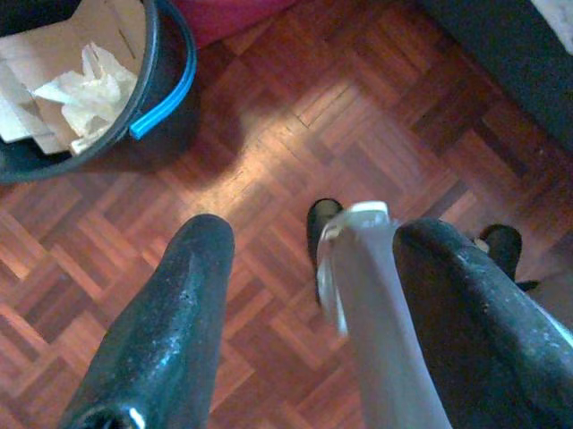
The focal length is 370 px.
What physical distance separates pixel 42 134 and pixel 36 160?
4.1 cm

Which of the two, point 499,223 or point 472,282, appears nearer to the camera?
point 472,282

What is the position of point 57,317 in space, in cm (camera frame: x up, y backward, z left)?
(-18.9, -65.6, 41.7)

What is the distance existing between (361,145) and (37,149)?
47.9 cm

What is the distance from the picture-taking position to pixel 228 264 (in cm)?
9.1

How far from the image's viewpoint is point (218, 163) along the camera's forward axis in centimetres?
62.8

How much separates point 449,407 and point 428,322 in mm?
18

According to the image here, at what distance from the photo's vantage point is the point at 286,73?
2.015ft

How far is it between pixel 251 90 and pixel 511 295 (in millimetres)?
608

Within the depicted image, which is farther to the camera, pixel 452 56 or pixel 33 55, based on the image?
pixel 452 56

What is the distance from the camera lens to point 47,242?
652mm

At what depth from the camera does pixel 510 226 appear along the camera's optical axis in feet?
2.00

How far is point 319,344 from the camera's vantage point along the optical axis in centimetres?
63.4

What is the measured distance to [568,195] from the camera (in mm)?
604

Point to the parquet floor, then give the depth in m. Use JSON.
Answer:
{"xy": [269, 134], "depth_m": 0.622}

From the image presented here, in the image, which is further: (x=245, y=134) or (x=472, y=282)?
(x=245, y=134)

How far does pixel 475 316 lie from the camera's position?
6.4 centimetres

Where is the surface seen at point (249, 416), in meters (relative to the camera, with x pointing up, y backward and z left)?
(-0.366, -0.646, 0.066)
